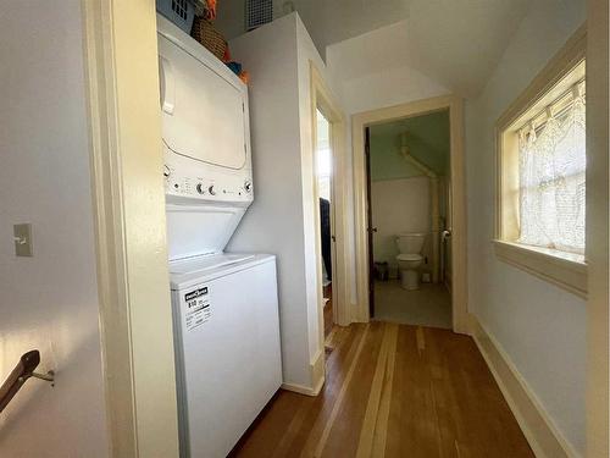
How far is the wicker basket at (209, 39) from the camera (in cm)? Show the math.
Edge pixels: (193, 22), (228, 54)
Real size ≈ 23.7 cm
Apparent size = √((228 - 193)² + (54 - 22)²) = 47 px
Focal length ≈ 240 px
Depth = focal length · real size / apparent size = 240 · 23.7 / 47 = 121.0 cm
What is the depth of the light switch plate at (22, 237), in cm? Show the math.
Edge pixels: (21, 223), (24, 257)
Real size ≈ 10.6 cm
Apparent size = √((24 - 21)² + (257 - 223)²) = 34 px
Depth = focal length · real size / apparent size = 240 · 10.6 / 34 = 74.8 cm
